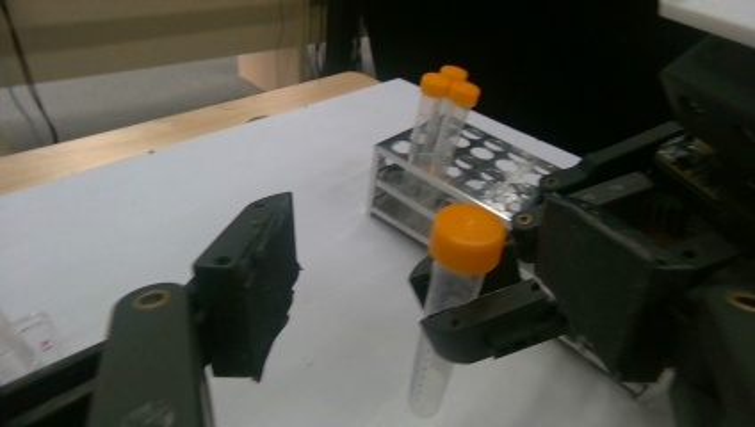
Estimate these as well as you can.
Query: Let's figure out how wide the orange cap at (467, 235) is.
Result: 0.9 inches.
Query: Distance of the orange cap at (467, 235) from the lens?
Result: 4.6 inches.
